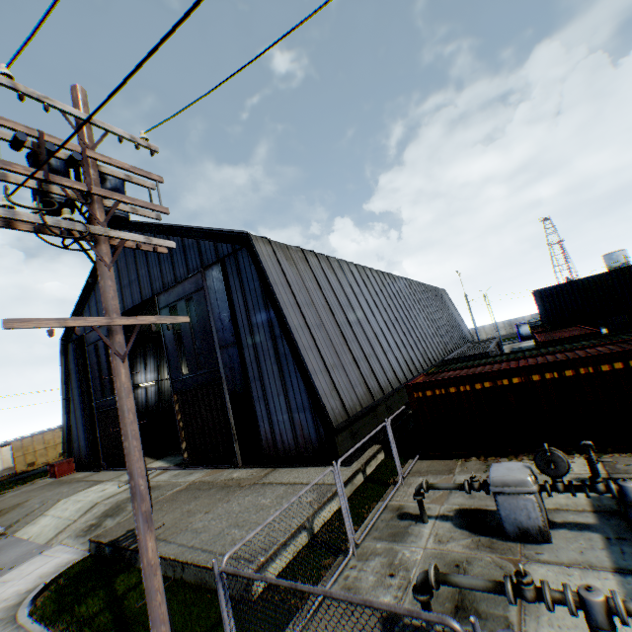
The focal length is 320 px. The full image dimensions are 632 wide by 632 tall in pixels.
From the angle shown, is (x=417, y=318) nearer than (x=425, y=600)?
No

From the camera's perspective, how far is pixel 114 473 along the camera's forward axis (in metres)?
21.7

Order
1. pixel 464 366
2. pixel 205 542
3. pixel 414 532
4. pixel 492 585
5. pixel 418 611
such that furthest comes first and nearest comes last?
pixel 464 366, pixel 205 542, pixel 414 532, pixel 492 585, pixel 418 611

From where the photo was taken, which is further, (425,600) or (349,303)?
(349,303)

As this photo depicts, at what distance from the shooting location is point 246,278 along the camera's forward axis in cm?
1570

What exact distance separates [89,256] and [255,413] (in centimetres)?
1196

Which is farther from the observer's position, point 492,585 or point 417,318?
point 417,318

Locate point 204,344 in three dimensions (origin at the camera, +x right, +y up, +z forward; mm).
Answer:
(-6048, -1532, 17203)

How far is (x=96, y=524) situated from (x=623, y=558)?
17334mm

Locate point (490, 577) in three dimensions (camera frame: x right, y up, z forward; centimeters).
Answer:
(337, -505, 611)

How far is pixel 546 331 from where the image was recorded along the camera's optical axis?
23.3m

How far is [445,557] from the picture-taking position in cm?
692

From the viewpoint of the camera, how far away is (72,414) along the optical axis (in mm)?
26922

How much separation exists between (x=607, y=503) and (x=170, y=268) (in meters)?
20.8

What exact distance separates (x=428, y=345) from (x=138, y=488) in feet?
93.2

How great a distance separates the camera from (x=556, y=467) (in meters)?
6.80

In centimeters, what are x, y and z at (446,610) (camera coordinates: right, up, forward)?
(232, -524, 561)

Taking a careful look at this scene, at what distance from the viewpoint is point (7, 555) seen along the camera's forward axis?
13539mm

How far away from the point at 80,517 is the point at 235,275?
13.6 metres

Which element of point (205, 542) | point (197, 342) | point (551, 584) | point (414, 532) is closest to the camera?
point (551, 584)

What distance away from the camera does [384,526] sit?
8.62 meters

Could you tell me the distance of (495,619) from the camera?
5.23 meters

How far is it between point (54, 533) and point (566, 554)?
63.6ft
